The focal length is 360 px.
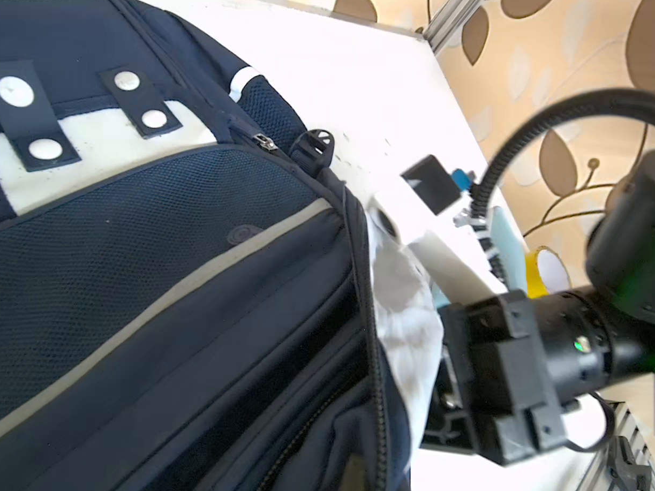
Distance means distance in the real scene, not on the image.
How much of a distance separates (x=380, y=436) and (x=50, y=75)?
0.28 meters

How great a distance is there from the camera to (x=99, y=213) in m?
0.20

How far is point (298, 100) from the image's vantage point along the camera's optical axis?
1.476 feet

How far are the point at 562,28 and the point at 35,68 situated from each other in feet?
2.18

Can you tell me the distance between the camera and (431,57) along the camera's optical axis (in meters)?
0.65

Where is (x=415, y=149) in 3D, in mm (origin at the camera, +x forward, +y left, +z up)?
(525, -133, 132)

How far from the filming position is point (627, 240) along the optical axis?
0.423 feet

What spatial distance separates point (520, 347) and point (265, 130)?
24.5 centimetres

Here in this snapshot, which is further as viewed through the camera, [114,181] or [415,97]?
[415,97]

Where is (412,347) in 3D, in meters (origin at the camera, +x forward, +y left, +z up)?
(0.112, -0.028, -0.031)

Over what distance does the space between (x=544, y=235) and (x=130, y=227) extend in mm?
650

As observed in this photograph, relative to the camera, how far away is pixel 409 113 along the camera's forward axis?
55.4 centimetres

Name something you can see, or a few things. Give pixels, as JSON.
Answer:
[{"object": "backpack", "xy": [96, 295]}]

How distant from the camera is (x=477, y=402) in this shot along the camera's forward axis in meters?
0.14

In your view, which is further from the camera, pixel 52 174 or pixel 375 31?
pixel 375 31

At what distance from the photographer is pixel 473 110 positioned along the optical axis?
27.08 inches

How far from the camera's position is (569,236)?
0.58 m

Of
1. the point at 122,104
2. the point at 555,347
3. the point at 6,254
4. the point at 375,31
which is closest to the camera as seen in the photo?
the point at 555,347
